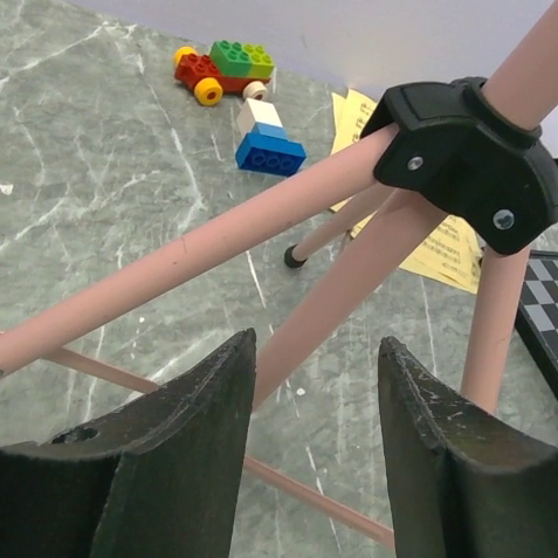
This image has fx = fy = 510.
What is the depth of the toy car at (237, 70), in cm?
55.7
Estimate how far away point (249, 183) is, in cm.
49.9
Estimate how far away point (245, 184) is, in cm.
49.5
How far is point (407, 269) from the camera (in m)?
0.552
